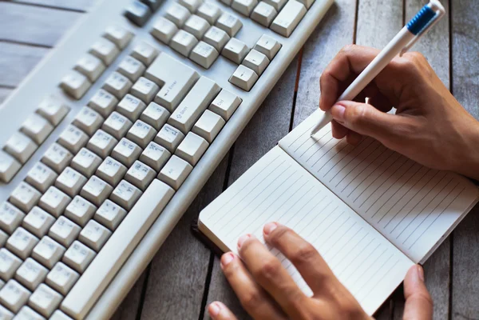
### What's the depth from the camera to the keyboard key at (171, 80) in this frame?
Roughly 21.0 inches.

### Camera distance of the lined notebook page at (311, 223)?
Roughly 20.7 inches.

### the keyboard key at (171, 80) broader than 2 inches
No.

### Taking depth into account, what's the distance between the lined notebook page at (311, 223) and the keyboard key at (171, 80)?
Roughly 5.5 inches.

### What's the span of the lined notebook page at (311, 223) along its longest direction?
Roughly 5.3 inches.

